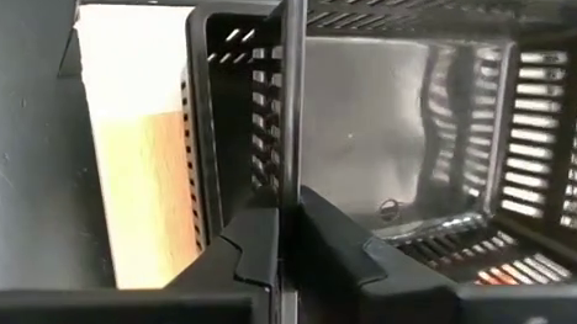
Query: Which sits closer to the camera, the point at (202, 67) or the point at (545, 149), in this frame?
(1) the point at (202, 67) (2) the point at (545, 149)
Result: 1
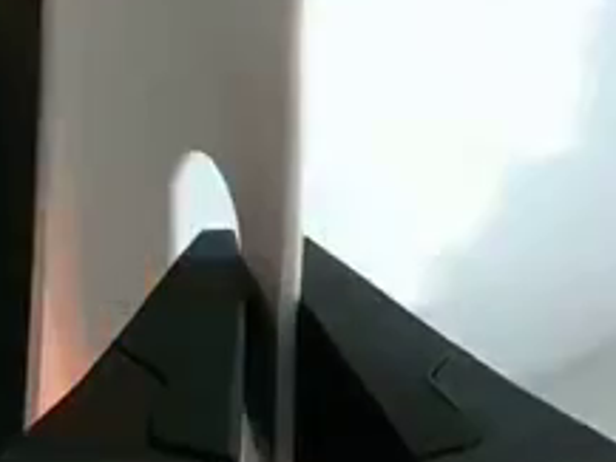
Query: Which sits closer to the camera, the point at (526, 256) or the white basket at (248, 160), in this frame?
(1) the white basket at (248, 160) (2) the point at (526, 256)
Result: 1
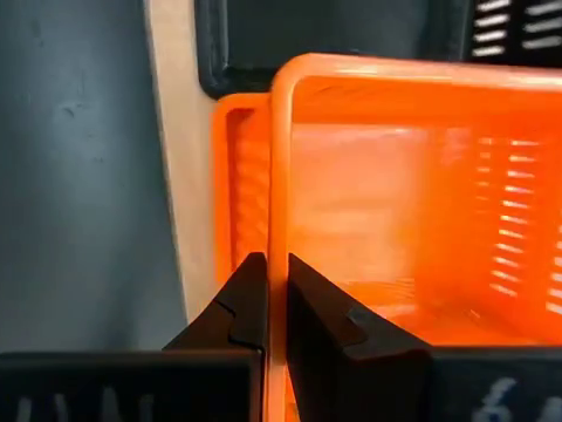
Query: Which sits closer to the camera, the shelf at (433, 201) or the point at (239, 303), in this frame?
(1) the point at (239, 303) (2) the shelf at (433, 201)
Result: 1
